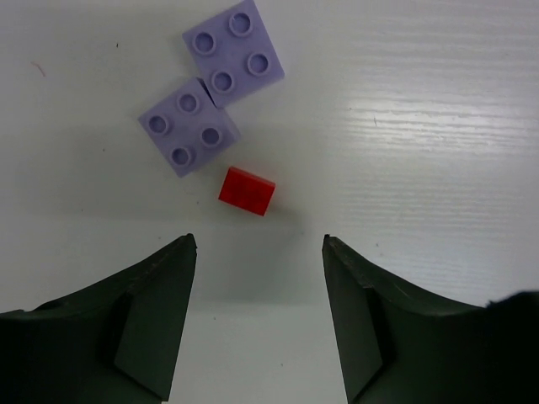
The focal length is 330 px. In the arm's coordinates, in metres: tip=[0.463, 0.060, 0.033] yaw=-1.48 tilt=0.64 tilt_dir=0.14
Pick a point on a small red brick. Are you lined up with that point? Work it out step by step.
Small red brick: pixel (246, 191)
Where the gripper would land if lowered vertically: (261, 228)
Error right in the image ≈ -0.006 m
Error up in the image ≈ 0.022 m
Image right, in the arm's axes = (cos(yaw), sin(yaw)) = (cos(-1.48), sin(-1.48)) = (0.091, -0.996)
Image up, in the arm's axes = (-sin(yaw), cos(yaw)) = (0.996, 0.091)
Move = error right * image right + error up * image up = -0.006 * (0.091, -0.996) + 0.022 * (0.996, 0.091) = (0.021, 0.008) m
Target = tip + move = (0.463, 0.060) + (0.021, 0.008) = (0.484, 0.068) m
Length of the move = sqrt(0.021^2 + 0.008^2) = 0.022 m
Lined up (within 0.02 m)? 0.022 >= 0.02, so no
